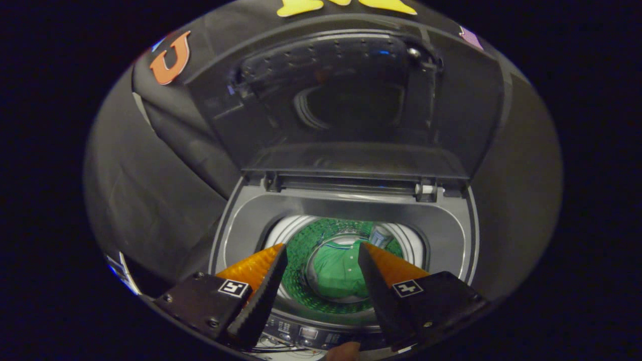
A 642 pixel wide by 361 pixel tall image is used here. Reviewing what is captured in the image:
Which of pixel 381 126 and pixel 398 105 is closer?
pixel 398 105

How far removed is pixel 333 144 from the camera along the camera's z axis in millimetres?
202

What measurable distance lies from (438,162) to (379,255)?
0.536ft

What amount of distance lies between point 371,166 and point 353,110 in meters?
0.094

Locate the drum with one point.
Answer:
(301, 250)

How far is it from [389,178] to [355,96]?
13.2 centimetres

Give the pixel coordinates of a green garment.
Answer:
(336, 273)

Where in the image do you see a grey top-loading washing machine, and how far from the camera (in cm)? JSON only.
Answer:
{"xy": [442, 225], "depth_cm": 16.9}

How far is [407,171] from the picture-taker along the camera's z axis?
20.6 cm

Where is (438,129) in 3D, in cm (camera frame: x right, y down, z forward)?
(13.7, -7.0, 14.4)

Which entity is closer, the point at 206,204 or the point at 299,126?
the point at 299,126

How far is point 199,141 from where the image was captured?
611 mm

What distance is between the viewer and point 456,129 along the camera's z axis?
0.135 meters

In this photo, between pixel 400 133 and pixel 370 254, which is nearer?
pixel 370 254

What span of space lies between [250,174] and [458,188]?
1.193 ft

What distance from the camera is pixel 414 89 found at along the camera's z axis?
0.388 feet

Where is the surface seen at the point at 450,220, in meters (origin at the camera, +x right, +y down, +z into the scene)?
(0.175, 0.062, 0.160)

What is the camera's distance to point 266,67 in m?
0.121

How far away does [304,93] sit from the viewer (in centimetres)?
15.2

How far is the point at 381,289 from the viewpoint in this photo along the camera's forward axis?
2.90 inches
